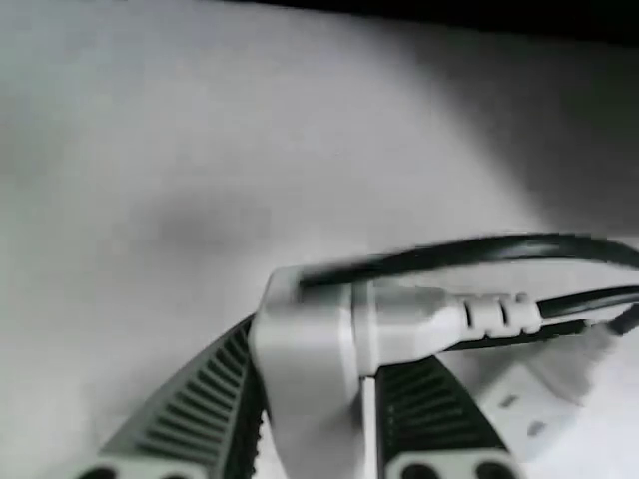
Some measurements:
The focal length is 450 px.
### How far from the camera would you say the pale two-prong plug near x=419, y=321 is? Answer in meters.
0.102 meters, roughly.

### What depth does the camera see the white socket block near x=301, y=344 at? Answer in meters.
That's 0.100 meters.

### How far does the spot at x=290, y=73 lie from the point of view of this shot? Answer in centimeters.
The camera is 25.3 centimeters from the spot at x=290, y=73.

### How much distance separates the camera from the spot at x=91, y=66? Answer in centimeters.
Somewhere near 24.6 centimeters.

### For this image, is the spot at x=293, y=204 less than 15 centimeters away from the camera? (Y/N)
N

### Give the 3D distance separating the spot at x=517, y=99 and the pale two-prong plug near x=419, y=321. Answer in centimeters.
20.7 centimeters

